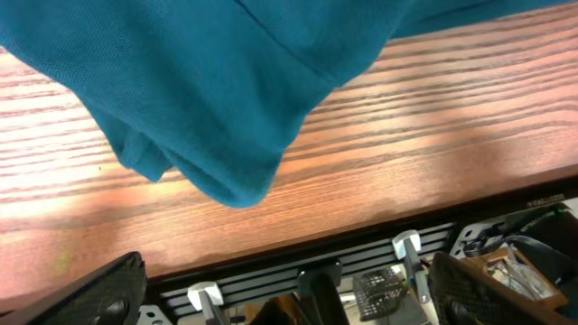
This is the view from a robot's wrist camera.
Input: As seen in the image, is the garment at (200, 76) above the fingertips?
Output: yes
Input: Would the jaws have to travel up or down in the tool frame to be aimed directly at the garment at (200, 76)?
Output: up
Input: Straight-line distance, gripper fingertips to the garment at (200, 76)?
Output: approximately 0.108 meters
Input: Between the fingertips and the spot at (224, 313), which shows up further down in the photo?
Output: the spot at (224, 313)
